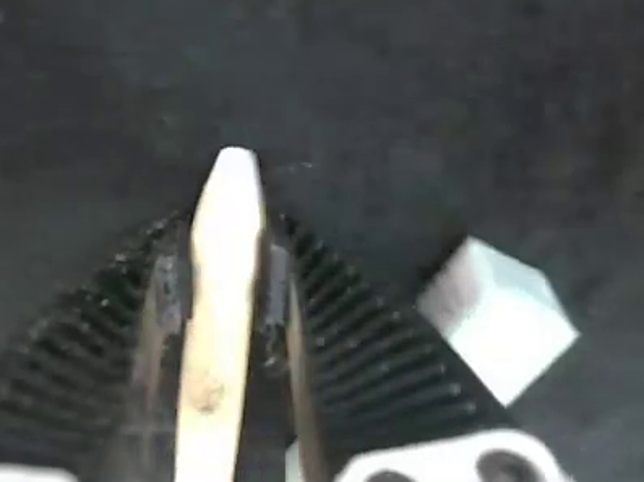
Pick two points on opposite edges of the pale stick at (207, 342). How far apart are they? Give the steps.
True span ≈ 1.1 cm
Endpoints: (183, 340), (249, 347)
Apparent span = √((249 - 183)² + (347 - 340)²) = 66 px
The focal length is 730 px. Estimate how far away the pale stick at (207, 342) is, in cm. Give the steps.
Distance = focal length × true span / apparent span = 730 × 1.1 / 66 = 12.2 cm
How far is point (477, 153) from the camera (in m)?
0.116
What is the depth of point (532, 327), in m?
0.113
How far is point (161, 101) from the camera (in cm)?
11.3
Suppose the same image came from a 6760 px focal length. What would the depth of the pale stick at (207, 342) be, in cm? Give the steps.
Distance = focal length × true span / apparent span = 6760 × 1.1 / 66 = 112.7 cm
